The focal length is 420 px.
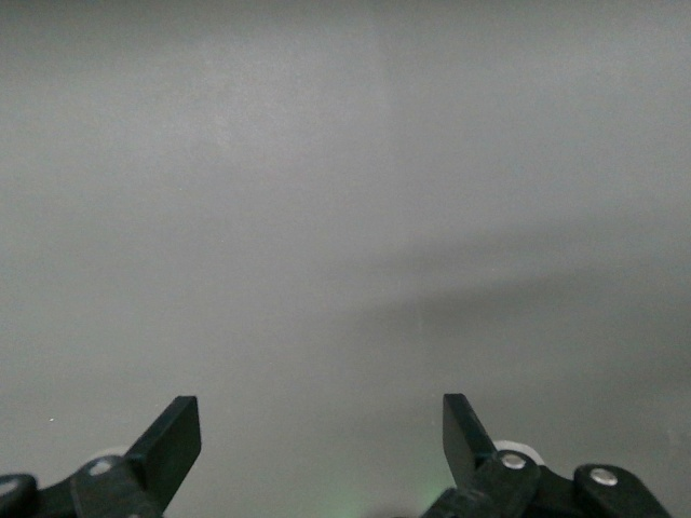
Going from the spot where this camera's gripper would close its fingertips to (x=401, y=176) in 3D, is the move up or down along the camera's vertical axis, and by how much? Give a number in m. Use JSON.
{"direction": "up", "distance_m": 0.176}

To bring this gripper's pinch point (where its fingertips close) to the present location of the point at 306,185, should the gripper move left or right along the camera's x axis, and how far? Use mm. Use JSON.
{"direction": "left", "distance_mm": 45}

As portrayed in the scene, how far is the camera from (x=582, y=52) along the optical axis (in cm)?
51.1

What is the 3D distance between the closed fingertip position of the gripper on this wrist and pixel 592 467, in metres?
0.095

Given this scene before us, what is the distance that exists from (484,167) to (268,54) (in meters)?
0.307

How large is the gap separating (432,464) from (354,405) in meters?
0.160

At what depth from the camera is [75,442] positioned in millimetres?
636

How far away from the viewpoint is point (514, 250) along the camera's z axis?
569 mm

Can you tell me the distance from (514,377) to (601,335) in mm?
138

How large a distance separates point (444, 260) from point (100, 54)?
506mm

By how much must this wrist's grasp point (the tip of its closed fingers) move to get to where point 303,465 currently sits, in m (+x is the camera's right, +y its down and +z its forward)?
(-0.059, 0.252, 0.482)

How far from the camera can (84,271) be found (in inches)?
22.55

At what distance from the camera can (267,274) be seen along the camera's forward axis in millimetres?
575

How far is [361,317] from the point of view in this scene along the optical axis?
590 mm

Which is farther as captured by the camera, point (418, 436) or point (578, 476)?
point (418, 436)

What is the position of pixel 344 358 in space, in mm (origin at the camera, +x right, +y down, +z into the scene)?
(-6, 137, 605)

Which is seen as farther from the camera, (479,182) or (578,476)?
(479,182)

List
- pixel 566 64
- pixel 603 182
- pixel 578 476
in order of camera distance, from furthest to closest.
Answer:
1. pixel 603 182
2. pixel 566 64
3. pixel 578 476

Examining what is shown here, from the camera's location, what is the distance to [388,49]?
20.04 inches

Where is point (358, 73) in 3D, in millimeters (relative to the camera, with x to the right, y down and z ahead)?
(13, -235, 516)

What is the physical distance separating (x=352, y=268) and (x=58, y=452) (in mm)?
539

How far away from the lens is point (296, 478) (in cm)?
65.2

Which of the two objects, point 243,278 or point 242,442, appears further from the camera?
point 242,442

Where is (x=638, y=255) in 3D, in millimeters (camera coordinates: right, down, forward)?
(399, -12, 571)

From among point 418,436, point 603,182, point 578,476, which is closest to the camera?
point 578,476

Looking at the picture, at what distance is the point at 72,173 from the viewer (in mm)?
542

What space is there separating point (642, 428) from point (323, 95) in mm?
678
